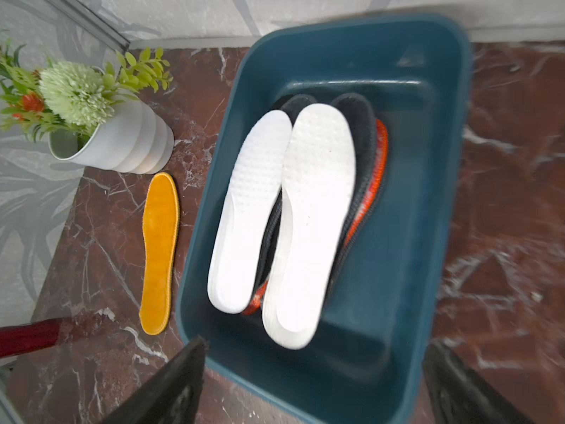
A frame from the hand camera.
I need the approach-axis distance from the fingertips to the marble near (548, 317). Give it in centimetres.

about 8.9 cm

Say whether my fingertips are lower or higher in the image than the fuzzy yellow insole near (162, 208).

lower

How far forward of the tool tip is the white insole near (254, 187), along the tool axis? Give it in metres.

about 0.202 m

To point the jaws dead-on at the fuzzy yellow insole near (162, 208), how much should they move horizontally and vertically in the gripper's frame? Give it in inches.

left by 9.9 in; down by 3.2 in

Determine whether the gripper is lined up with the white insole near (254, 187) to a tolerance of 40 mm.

no

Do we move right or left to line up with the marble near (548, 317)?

right

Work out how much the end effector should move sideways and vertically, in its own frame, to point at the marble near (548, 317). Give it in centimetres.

right by 20.6 cm; down by 8.2 cm

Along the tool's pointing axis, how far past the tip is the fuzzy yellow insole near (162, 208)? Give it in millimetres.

about 290 mm

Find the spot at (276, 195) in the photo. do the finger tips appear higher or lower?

lower

